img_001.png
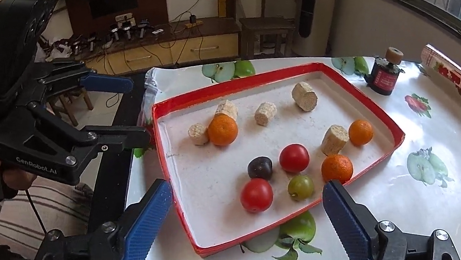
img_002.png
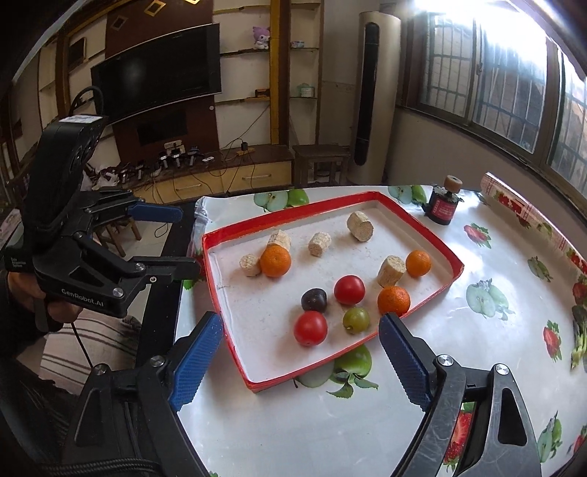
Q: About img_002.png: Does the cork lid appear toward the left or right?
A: right
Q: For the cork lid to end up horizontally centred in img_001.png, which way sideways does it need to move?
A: left
